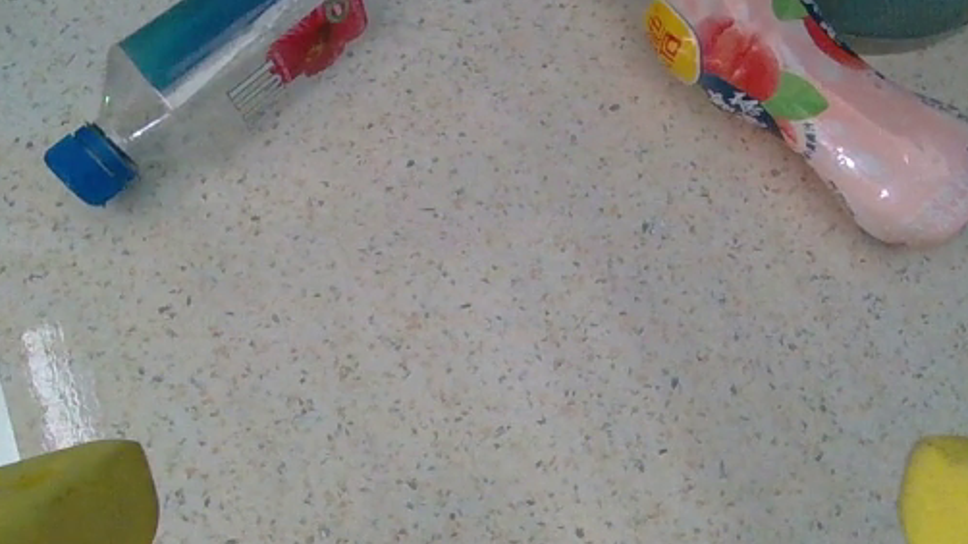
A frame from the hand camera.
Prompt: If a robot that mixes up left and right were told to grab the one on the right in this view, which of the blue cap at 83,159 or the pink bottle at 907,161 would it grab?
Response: The blue cap.

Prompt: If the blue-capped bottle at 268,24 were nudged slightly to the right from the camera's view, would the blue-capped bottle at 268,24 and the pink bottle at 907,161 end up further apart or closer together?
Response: Closer together.

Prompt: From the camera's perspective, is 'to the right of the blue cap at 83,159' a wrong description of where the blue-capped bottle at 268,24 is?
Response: No.

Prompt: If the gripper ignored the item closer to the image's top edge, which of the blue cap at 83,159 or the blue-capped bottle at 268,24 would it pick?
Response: The blue cap.

